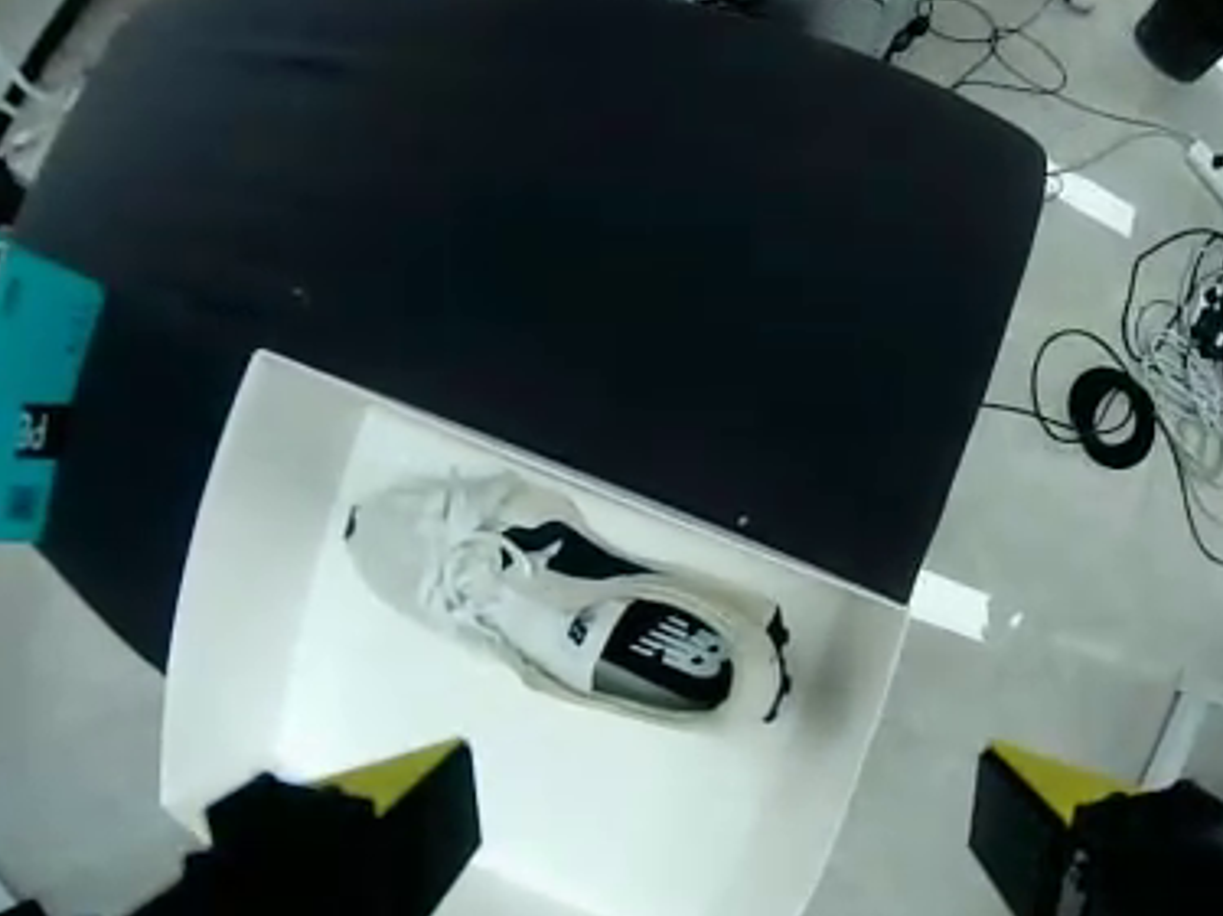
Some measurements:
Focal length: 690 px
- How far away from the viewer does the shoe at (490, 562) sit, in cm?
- approximately 37.2 centimeters
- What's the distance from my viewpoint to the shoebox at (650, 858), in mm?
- approximately 442 millimeters
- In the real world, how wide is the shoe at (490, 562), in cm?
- approximately 9.2 centimeters
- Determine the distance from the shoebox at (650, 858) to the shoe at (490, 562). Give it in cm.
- approximately 24.0 centimeters
